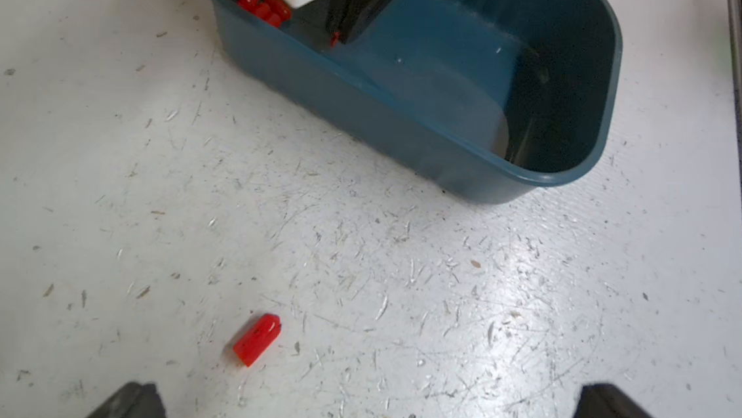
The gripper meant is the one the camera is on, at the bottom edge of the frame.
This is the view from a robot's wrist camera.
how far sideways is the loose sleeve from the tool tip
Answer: Left: 54 mm.
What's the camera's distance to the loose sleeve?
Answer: ~208 mm.
